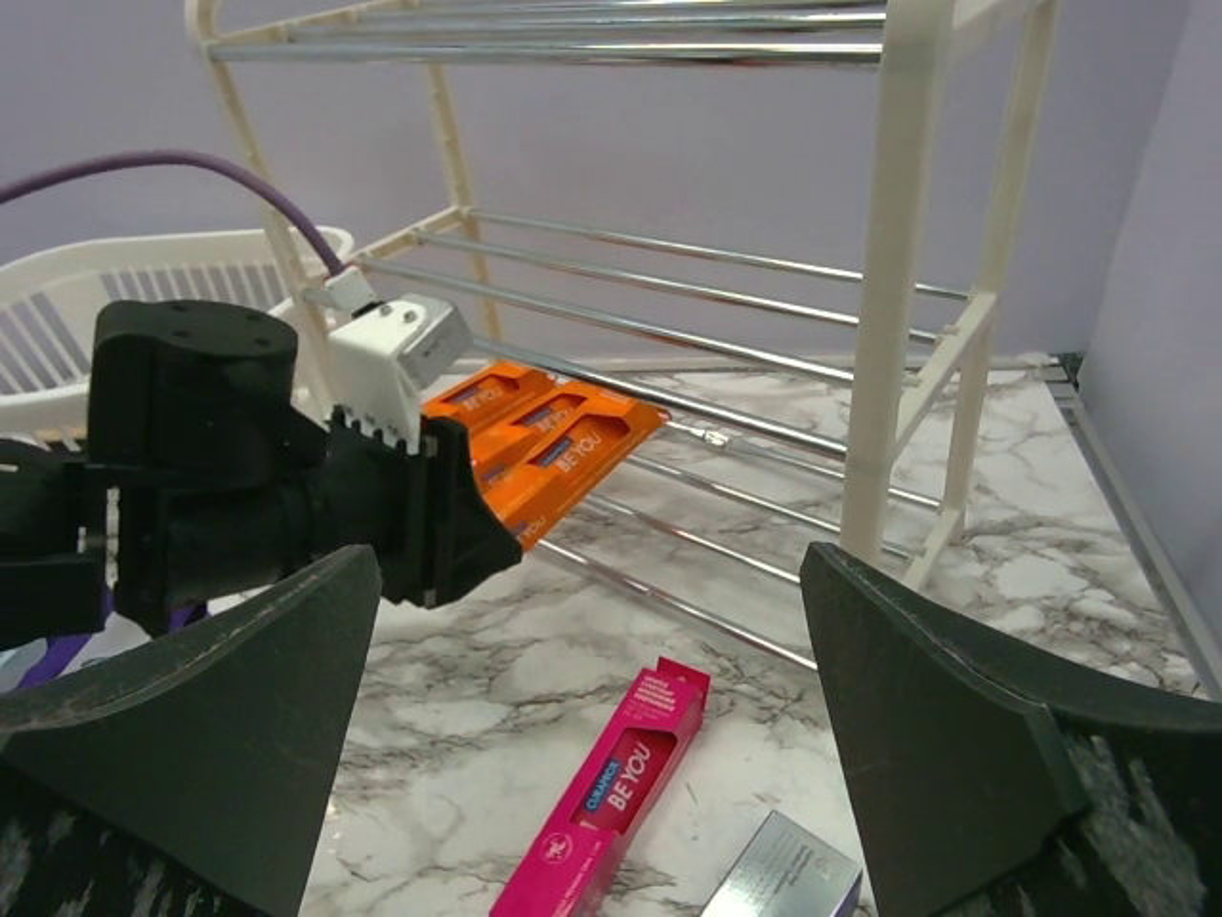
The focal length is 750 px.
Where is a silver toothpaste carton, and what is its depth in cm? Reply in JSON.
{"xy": [787, 874], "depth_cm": 34.2}
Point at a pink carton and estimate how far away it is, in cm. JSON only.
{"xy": [562, 877], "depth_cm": 35.4}
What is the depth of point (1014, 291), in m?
0.709
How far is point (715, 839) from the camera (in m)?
0.395
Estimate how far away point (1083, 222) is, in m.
0.661
